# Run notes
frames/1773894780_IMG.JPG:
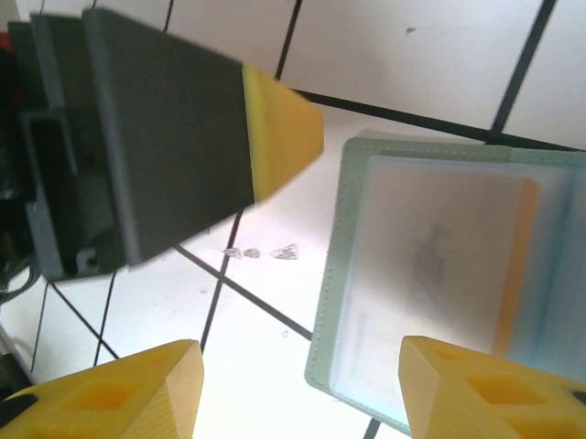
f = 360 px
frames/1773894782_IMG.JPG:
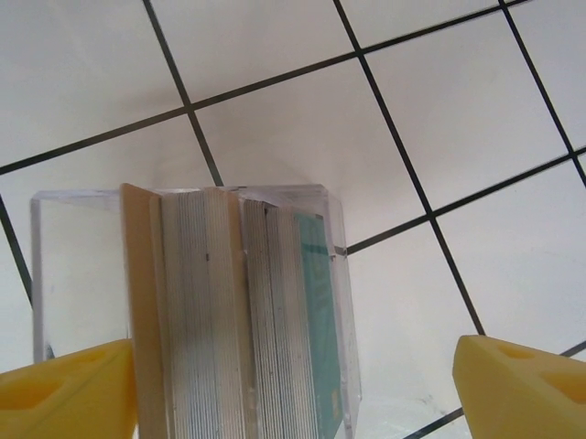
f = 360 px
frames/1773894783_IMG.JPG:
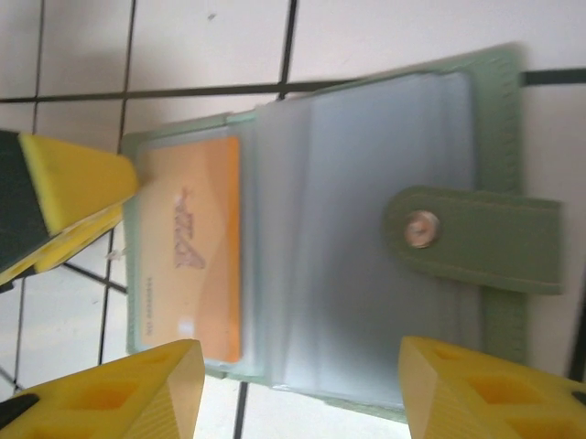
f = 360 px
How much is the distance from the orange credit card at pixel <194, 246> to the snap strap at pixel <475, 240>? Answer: Roughly 102 millimetres
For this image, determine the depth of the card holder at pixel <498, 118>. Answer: Roughly 95 millimetres
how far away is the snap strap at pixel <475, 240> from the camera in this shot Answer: Roughly 86 millimetres
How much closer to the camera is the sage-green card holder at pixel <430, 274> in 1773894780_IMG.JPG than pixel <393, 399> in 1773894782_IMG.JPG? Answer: 60 millimetres
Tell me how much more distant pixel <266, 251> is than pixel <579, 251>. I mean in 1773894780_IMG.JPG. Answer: Roughly 74 millimetres
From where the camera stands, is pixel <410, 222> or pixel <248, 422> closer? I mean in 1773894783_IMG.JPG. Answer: Pixel <410, 222>
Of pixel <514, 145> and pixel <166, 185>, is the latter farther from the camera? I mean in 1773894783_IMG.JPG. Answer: Yes
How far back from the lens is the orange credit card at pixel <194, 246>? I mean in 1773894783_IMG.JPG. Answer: Roughly 145 millimetres
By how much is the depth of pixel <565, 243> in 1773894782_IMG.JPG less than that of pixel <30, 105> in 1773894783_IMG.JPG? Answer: 36 millimetres
